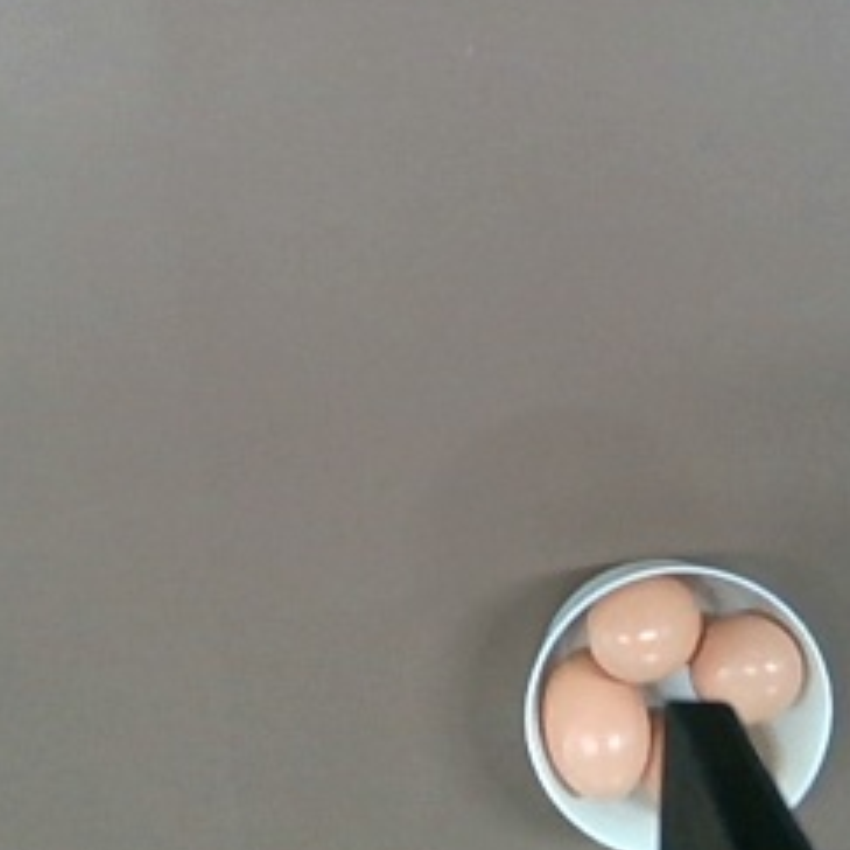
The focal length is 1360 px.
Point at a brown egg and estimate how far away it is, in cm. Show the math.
Position in the image: (592, 718)
Edge pixels: (596, 666), (596, 795)
Size in the image = 795 - 666 = 129 px
Actual size ~ 4.8 cm
Depth = focal length * actual size / size in the image = 1360 * 4.8 / 129 = 50.6 cm
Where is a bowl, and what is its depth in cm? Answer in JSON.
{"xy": [795, 739], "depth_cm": 52.8}
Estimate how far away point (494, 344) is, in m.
0.553
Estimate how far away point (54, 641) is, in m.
0.566
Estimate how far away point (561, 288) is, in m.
0.550
